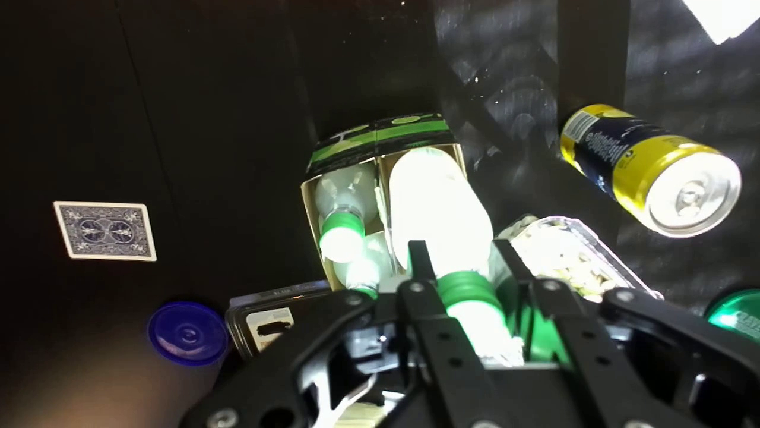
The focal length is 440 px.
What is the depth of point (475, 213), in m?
0.184
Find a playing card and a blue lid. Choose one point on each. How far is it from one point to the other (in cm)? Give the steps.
Playing card: pixel (104, 227), depth ≈ 43.6 cm
Blue lid: pixel (186, 326), depth ≈ 48.3 cm
Gap in the image plane ≈ 12.5 cm
Depth gap = 48.3 - 43.6 = 4.7 cm
Straight-line distance = √(gap in the image plane² + depth gap²) = √(12.5² + 4.7²) = 13.4 cm
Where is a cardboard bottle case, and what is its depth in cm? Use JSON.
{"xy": [376, 141], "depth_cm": 32.3}
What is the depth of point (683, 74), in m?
0.360
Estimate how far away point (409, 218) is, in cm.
19.5
